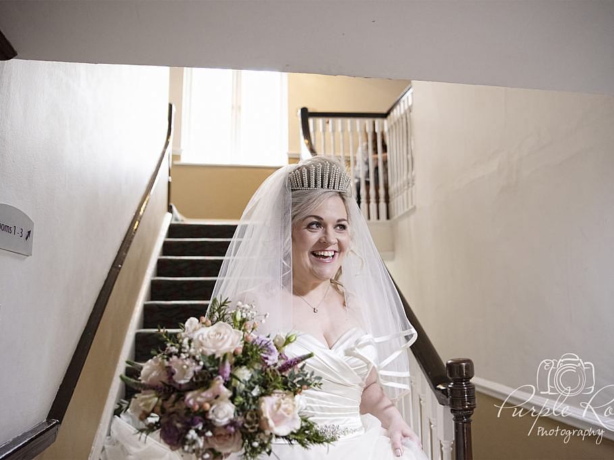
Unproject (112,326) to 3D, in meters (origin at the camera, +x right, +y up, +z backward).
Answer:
(-1.08, -0.54, -3.11)

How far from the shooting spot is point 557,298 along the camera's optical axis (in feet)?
10.1

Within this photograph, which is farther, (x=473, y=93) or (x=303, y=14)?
(x=473, y=93)

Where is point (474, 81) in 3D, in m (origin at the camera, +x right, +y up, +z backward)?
(0.56, 0.50, -1.86)

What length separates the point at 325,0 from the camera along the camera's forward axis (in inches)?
57.3

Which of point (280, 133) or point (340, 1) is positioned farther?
point (280, 133)

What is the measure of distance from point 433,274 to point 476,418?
1.35 m

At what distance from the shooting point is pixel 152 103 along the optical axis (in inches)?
181

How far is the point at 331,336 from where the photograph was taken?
1.99m

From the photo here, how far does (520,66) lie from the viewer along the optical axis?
1773 mm

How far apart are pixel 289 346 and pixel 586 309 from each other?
177 cm

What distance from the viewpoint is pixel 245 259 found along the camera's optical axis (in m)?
2.11

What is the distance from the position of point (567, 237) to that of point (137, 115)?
2853 millimetres

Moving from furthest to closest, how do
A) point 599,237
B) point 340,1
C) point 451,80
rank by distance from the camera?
1. point 599,237
2. point 451,80
3. point 340,1

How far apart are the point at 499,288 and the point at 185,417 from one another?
3.02 meters

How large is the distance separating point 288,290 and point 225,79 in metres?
6.70

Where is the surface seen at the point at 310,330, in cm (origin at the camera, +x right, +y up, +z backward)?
(1, -35, -194)

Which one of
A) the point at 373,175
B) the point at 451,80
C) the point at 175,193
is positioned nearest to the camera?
the point at 451,80

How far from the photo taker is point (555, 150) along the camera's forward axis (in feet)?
10.2

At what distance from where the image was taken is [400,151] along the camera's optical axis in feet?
19.5

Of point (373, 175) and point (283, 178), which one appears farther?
point (373, 175)

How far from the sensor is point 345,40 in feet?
5.28

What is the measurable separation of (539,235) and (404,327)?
1.40 metres
